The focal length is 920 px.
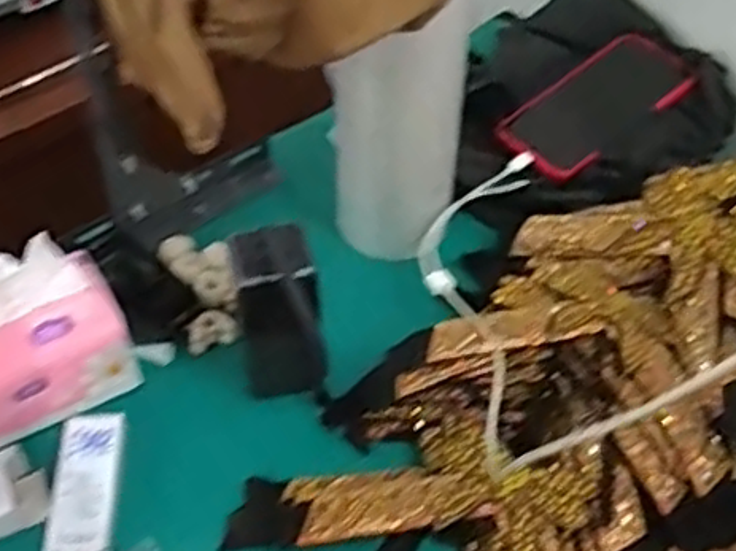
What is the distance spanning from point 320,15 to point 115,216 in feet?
1.083

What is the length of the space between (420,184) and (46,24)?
0.498m

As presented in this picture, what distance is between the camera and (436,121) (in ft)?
2.250

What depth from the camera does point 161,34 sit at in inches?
17.02

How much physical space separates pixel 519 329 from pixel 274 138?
1.126 feet

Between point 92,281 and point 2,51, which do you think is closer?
point 92,281

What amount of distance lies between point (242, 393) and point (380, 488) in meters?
0.131

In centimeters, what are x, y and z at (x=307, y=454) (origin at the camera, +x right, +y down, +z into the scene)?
(-4.1, 12.3, 62.7)

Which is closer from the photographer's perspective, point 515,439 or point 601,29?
point 515,439

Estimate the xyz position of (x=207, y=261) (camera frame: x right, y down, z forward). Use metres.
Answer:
(-0.127, -0.011, 0.721)

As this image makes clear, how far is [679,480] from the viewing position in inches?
22.57

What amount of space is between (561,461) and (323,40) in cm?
29.6

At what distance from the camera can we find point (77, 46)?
0.937 meters

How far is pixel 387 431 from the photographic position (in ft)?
2.081

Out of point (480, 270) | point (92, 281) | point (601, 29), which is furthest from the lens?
point (601, 29)

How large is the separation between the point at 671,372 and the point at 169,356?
0.356 meters

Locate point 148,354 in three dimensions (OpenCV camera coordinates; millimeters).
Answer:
(-166, 60, 684)

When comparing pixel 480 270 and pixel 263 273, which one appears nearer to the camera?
pixel 263 273

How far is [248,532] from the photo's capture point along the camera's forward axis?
585 millimetres

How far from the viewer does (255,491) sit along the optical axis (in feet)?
1.992

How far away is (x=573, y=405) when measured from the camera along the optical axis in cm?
61.0

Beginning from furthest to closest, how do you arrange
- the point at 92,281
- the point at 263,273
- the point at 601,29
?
1. the point at 601,29
2. the point at 92,281
3. the point at 263,273

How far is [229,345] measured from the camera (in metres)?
0.694
